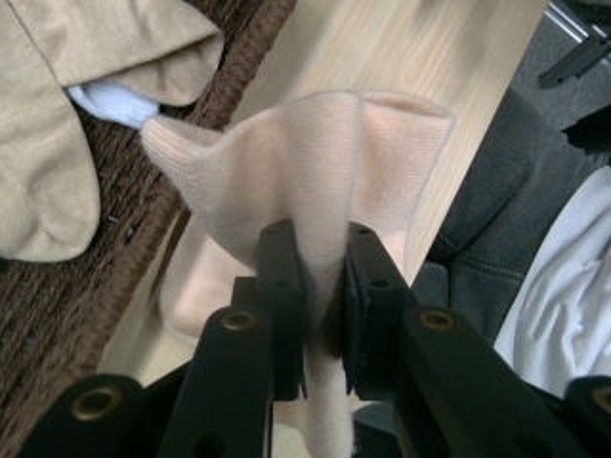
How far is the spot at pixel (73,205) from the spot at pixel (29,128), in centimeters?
4.3
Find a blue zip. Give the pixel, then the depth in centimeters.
not found
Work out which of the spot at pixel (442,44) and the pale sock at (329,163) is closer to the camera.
pale sock at (329,163)
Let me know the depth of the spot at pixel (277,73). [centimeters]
26.1
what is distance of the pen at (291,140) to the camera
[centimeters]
not in this picture
